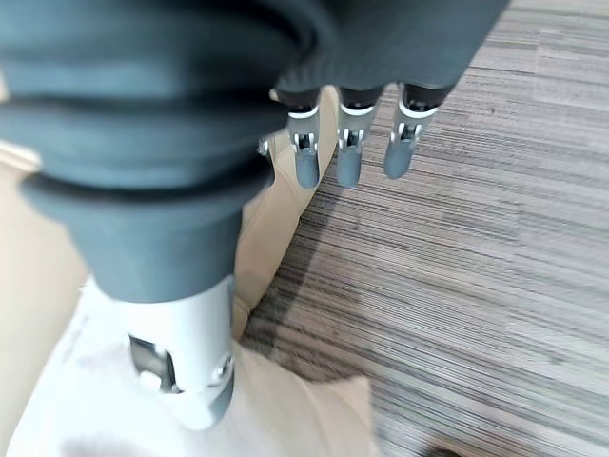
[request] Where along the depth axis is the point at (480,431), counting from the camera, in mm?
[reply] around 414 mm
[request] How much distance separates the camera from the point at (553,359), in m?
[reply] around 0.438 m
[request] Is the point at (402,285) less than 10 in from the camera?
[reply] no
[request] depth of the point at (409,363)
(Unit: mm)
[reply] around 465 mm
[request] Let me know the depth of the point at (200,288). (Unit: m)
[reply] around 0.070 m
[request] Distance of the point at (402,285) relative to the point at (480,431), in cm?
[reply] around 22.6 cm
